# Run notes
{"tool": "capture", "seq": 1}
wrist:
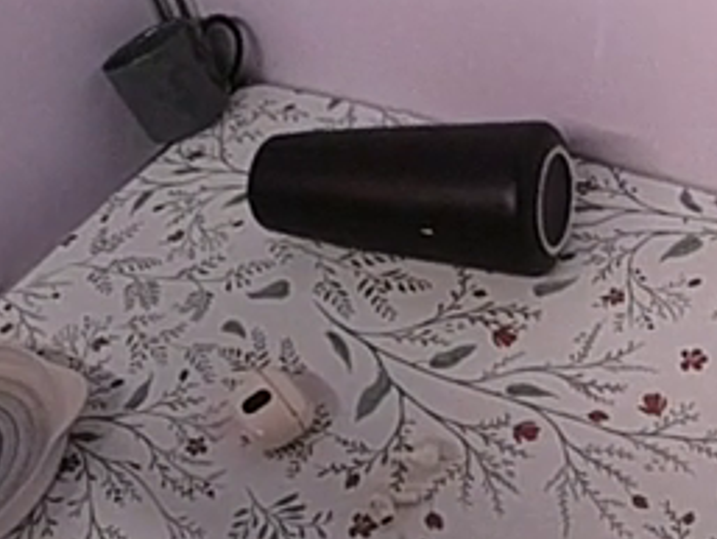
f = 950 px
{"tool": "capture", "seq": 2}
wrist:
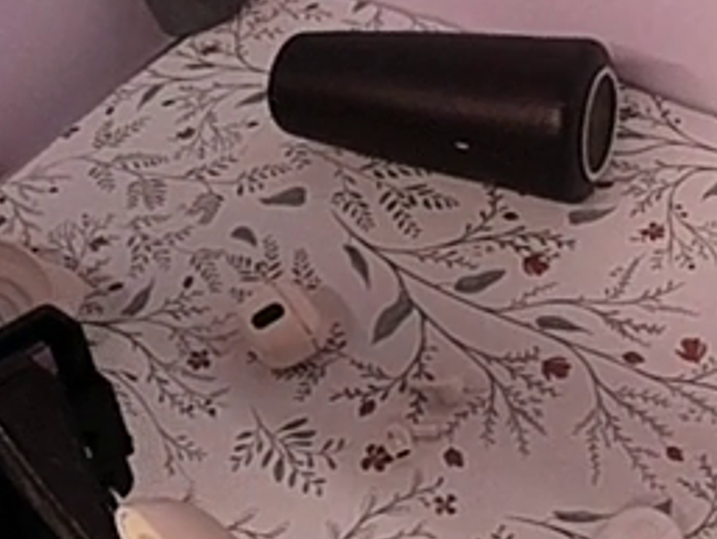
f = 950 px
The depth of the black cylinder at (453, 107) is 538 millimetres.
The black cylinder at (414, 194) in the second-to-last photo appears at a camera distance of 586 millimetres.
